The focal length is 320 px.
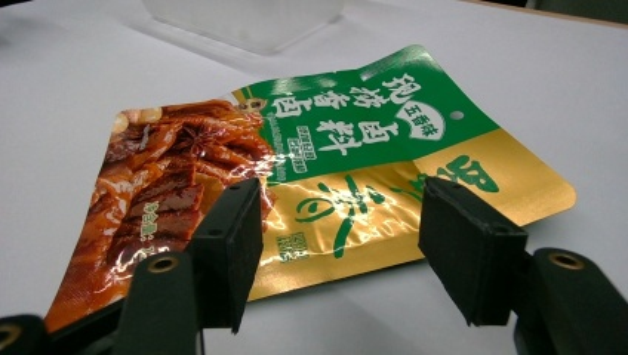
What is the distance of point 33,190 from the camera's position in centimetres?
19.1

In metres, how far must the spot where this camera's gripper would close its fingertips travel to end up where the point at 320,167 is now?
0.066

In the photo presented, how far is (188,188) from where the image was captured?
6.54 inches

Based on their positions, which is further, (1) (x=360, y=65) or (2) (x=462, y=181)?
(1) (x=360, y=65)

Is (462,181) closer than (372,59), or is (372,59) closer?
(462,181)

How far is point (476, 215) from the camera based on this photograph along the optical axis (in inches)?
2.93

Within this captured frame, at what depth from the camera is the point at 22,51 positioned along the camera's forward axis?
0.336 meters

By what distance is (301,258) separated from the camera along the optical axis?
5.62 inches

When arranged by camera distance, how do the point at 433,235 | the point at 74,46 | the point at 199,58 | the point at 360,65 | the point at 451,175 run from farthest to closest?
1. the point at 74,46
2. the point at 199,58
3. the point at 360,65
4. the point at 451,175
5. the point at 433,235

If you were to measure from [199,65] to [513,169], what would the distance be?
262 millimetres

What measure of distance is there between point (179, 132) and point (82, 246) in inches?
3.22

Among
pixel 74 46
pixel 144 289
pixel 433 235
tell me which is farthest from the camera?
pixel 74 46

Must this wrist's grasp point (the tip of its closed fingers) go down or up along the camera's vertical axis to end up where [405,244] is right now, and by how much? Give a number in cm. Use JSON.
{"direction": "down", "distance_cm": 2.4}

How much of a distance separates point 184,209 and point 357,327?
0.097m

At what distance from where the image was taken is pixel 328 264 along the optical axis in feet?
0.460

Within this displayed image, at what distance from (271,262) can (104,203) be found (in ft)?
0.326

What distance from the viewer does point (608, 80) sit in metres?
0.238

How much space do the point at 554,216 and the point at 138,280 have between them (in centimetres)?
17.8

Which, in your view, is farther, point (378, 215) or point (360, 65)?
point (360, 65)

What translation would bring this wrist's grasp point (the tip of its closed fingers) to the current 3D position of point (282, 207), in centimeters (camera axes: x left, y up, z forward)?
(2.4, -0.9, 4.8)

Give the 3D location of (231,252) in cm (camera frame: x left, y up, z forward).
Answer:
(1.8, -1.6, 6.9)

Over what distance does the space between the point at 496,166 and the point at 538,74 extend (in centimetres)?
14.0

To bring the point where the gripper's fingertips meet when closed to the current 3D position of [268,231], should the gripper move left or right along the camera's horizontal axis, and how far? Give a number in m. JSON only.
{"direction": "left", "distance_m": 0.030}

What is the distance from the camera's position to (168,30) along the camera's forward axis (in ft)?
1.171

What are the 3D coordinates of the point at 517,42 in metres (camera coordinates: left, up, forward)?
(-0.184, 0.122, 0.288)

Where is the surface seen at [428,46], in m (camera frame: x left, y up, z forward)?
(-0.105, 0.119, 0.292)

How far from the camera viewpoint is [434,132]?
0.188m
